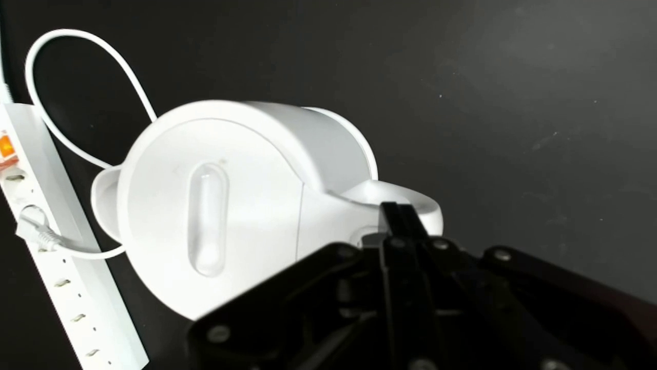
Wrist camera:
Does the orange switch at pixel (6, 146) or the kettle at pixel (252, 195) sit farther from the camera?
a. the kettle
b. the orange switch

b.

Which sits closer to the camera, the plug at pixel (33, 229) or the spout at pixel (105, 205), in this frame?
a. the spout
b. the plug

a.

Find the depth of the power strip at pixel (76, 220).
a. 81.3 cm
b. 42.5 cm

b.

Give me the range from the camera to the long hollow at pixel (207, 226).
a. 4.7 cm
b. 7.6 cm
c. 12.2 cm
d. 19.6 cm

d.

